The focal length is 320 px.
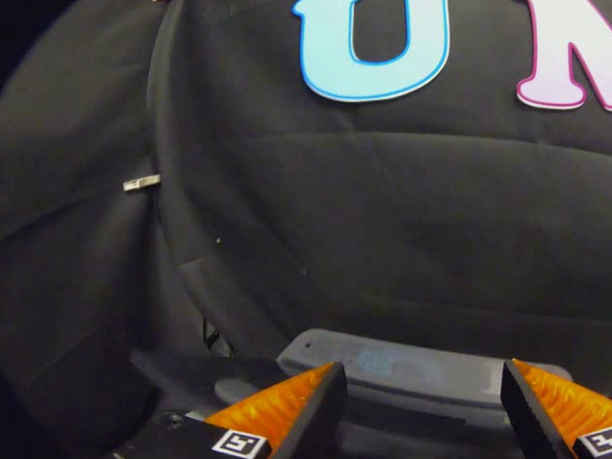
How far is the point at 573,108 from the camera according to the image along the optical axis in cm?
32.3

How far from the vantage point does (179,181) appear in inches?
33.51

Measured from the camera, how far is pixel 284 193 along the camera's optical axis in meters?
0.672

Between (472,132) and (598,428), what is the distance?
497 mm

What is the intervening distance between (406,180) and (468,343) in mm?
426

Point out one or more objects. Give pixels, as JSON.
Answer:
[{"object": "raised lid", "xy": [399, 367]}, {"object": "washing machine", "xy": [419, 424]}]

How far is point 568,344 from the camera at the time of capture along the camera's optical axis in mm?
449

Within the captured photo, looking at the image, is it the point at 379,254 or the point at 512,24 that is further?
the point at 379,254

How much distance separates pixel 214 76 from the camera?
68.3cm

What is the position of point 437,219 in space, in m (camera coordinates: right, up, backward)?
(0.228, 0.021, -0.517)

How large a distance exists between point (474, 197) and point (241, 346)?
2.918 ft

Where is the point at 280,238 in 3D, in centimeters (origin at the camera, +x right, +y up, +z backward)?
(-6.0, -2.2, -72.8)

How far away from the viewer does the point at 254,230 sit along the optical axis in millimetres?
768

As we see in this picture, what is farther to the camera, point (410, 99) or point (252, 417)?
point (410, 99)

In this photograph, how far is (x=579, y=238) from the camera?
1.260 ft

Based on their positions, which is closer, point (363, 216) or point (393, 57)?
point (393, 57)

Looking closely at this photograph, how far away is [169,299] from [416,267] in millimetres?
768

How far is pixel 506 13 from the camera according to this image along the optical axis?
1.054 ft
